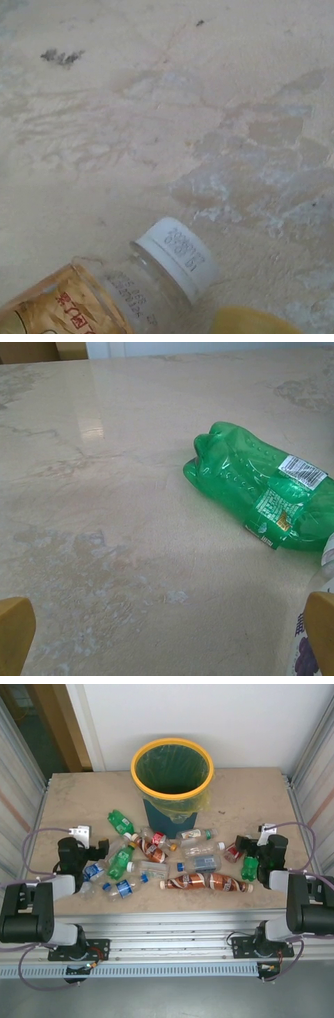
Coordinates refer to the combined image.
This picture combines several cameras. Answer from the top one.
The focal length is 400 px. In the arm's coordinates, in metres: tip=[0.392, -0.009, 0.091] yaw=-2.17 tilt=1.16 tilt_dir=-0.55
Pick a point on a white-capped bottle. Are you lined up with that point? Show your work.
White-capped bottle: pixel (175, 261)
Where the gripper would land if it went straight down: (177, 323)
Offset right in the image ~ 0.001 m
Offset up in the image ~ 0.016 m
Image right, in the arm's axes = (cos(yaw), sin(yaw)) = (cos(-2.17), sin(-2.17)) = (-0.564, -0.826)
Image up, in the arm's axes = (-sin(yaw), cos(yaw)) = (0.826, -0.564)
Move = offset right * image right + offset up * image up = 0.001 * (-0.564, -0.826) + 0.016 * (0.826, -0.564) = (0.013, -0.010) m
Goal = tip + move = (0.392, -0.009) + (0.013, -0.010) = (0.405, -0.019) m
Distance to move = sqrt(0.013**2 + (-0.010)**2) = 0.016 m
Lined up (within 0.02 m)? 0.016 < 0.02, so yes
